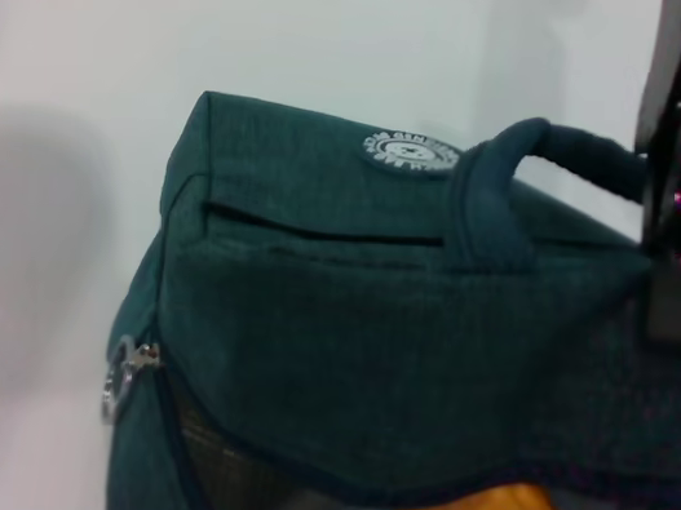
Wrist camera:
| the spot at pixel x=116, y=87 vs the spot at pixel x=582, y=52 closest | The spot at pixel x=116, y=87 |
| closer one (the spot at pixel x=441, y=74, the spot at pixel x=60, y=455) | The spot at pixel x=60, y=455 |
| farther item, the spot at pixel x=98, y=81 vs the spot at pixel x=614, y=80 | The spot at pixel x=614, y=80 |
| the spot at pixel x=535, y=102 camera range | 52.6 centimeters |
